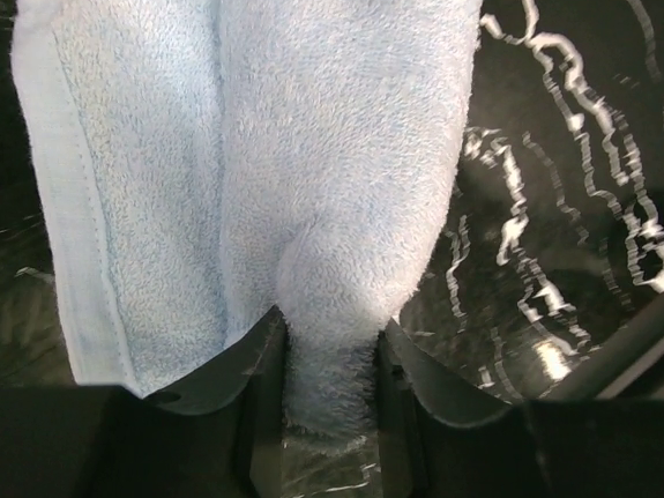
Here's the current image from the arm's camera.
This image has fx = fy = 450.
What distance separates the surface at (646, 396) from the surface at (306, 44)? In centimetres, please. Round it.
approx. 24 cm

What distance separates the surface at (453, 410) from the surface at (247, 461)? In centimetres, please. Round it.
approx. 3 cm

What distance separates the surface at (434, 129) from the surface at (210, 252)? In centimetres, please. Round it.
approx. 8 cm

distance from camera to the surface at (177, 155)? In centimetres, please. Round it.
approx. 14 cm

